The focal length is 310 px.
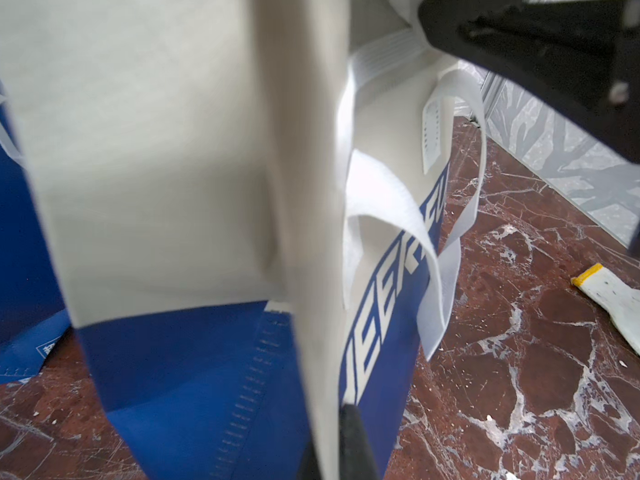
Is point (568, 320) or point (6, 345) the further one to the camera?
point (568, 320)

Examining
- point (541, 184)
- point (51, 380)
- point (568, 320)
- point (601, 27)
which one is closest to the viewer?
point (601, 27)

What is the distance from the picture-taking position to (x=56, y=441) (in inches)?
8.80

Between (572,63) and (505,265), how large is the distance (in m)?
0.36

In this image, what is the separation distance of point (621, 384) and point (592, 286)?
0.392 ft

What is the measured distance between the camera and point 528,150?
2.204 feet

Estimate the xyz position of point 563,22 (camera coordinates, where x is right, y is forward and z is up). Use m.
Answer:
(0.073, 0.089, 0.061)

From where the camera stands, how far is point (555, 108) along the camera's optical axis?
0.09 meters

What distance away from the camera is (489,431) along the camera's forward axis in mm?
254

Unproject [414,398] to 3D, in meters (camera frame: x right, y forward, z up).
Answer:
(0.085, 0.266, -0.133)

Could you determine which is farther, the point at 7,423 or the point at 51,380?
the point at 51,380

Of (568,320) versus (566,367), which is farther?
(568,320)

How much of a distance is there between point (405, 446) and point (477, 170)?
472 millimetres

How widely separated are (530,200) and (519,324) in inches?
10.57

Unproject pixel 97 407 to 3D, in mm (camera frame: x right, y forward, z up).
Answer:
(-168, 240, -119)

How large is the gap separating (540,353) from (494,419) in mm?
101

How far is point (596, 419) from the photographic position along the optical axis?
270 mm

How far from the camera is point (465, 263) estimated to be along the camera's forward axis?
38.7 cm

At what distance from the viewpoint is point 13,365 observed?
0.24 meters

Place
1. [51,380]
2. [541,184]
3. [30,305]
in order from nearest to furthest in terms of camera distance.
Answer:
[30,305], [51,380], [541,184]

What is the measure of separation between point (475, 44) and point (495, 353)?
29.8 centimetres

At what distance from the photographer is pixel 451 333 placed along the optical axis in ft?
1.03

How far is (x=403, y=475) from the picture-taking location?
0.23 metres
